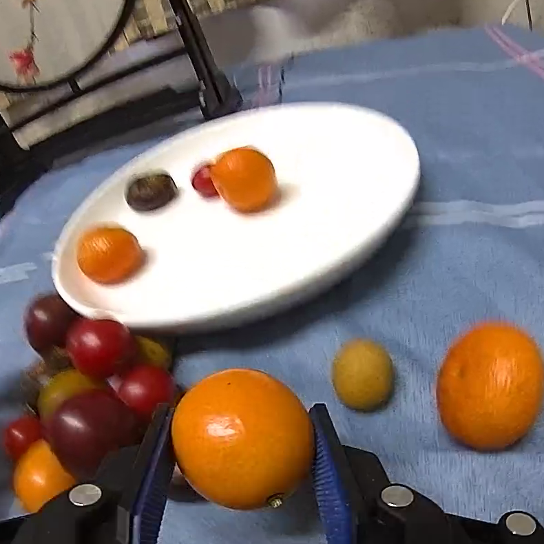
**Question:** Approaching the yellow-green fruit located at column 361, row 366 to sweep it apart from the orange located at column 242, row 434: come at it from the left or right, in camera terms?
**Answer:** left

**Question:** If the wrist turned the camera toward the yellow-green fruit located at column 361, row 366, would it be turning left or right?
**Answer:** right

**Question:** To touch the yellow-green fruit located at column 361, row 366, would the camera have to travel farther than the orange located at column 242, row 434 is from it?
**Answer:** yes

